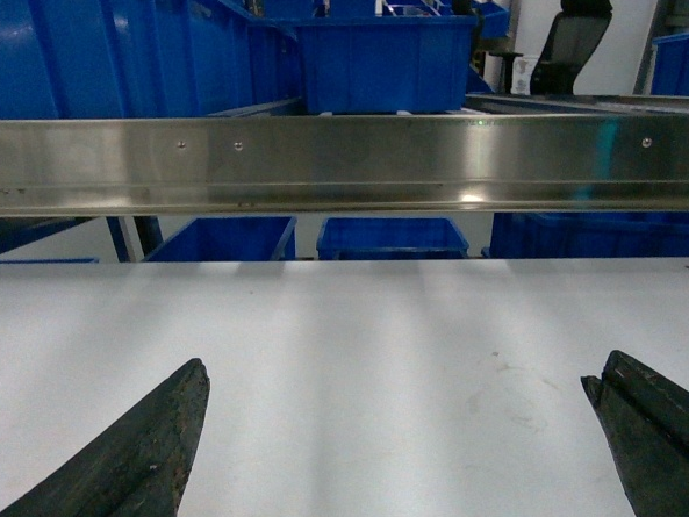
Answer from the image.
Quick one: depth of the large smooth blue tub located at column 100, row 50?
Answer:
Depth: 456 mm.
Quick one: depth of point column 213, row 423?
Answer:
Depth: 361 mm.
Quick one: depth of point column 13, row 372?
Answer:
Depth: 423 mm.
Quick one: depth of point column 212, row 308?
Answer:
Depth: 497 mm.
